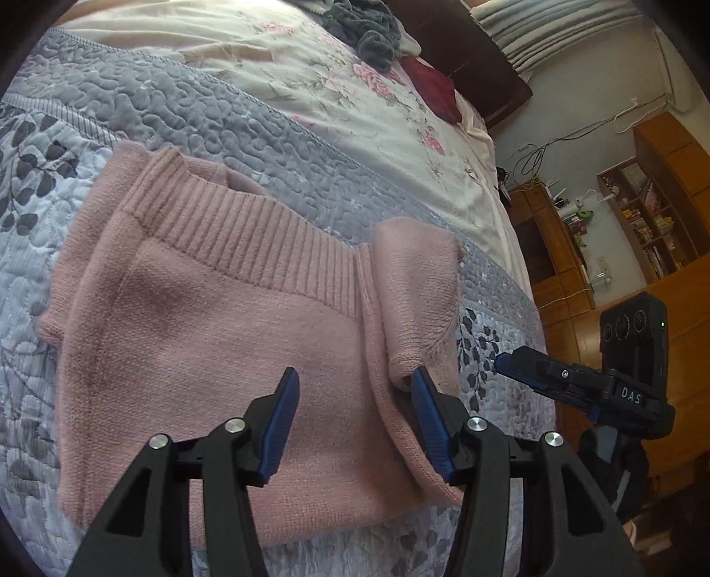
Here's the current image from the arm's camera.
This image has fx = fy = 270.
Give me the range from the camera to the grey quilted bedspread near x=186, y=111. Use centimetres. About 18.7 cm
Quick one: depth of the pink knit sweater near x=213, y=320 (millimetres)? About 159 mm
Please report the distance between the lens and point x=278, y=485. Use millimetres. About 144 mm
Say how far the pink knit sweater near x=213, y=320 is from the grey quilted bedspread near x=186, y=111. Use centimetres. About 22.3 cm
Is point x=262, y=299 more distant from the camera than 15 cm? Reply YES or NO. YES
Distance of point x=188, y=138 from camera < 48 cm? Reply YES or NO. YES
